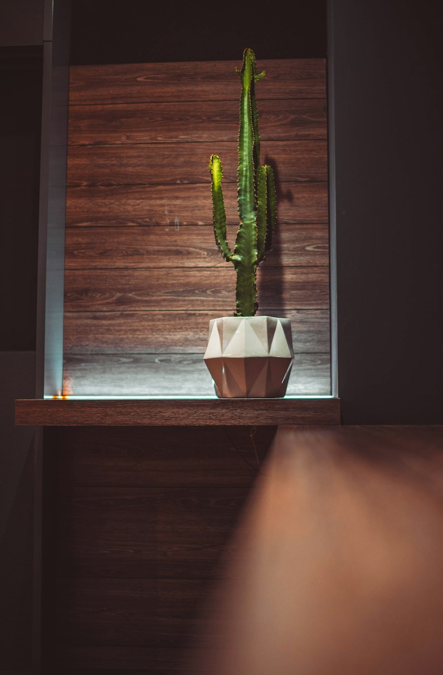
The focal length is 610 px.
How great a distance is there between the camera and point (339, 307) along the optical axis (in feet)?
4.89

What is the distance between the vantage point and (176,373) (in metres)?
1.90

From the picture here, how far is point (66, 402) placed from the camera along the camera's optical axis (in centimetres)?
147

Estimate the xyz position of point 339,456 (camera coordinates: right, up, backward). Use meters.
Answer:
(0.09, -0.09, -0.44)

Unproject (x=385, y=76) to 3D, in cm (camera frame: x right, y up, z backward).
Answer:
(42, 66, -153)

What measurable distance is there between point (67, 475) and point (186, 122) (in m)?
1.16

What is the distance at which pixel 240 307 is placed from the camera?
1539mm

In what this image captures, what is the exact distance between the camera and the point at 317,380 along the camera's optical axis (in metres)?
1.86

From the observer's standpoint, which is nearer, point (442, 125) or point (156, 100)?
point (442, 125)

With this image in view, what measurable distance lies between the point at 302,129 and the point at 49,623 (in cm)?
162

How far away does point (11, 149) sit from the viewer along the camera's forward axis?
77.1 inches

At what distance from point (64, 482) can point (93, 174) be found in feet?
3.17

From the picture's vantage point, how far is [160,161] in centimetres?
196

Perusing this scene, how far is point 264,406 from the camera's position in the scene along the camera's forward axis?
54.8 inches

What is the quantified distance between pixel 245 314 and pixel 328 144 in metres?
0.69

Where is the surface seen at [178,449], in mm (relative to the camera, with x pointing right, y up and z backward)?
(-129, -335, -1850)

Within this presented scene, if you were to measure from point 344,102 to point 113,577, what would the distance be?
1467 mm

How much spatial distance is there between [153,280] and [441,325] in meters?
0.90

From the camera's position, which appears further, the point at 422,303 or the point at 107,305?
the point at 107,305

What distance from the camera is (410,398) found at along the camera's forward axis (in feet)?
4.73

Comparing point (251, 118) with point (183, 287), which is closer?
point (251, 118)
